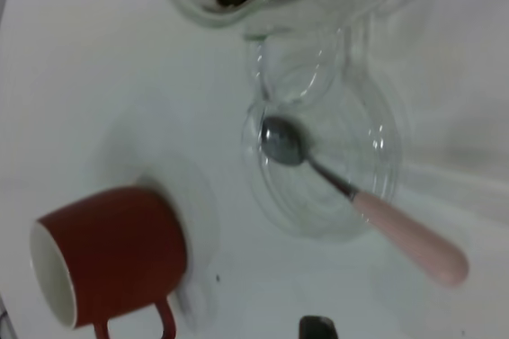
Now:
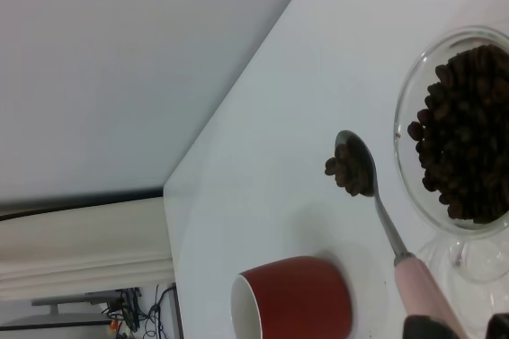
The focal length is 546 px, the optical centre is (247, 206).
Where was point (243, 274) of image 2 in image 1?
[40, 221]
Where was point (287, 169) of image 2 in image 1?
[82, 102]
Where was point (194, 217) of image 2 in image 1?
[2, 208]
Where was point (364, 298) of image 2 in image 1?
[193, 217]
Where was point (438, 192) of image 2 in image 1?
out of view
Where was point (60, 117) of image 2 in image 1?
out of view
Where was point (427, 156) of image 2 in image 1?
out of view
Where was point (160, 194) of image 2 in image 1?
out of view
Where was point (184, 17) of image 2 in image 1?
out of view
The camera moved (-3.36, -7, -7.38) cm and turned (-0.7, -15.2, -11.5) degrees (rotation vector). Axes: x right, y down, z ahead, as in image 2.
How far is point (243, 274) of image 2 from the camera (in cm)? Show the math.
Match in image 1: (40, 221)
Lens distortion: small
Corrected for the turn = (40, 221) rotated by (0.7, 15.2, 11.5) degrees = (195, 189)
Disparity in y = 189 - 274 = -85 px
Pixels from centre = 189 - 206 = -17 px
Depth = (focal length * move down - pixels from centre * move ahead) / disparity = (546 * (-7) - (-17) * (-7.38)) / (-85) = (-3822 - 125.46) / (-85) = -3947.46 / (-85) = 46.4 cm
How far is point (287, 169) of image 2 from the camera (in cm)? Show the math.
Match in image 1: (82, 102)
Lens distortion: small
Corrected for the turn = (82, 102) rotated by (0.7, 15.2, 11.5) degrees = (254, 84)
Disparity in y = 84 - 169 = -85 px
Pixels from centre = 84 - 206 = -122 px
Depth = (focal length * move down - pixels from centre * move ahead) / disparity = (546 * (-7) - (-122) * (-7.38)) / (-85) = (-3822 - 900.36) / (-85) = -4722.36 / (-85) = 55.6 cm
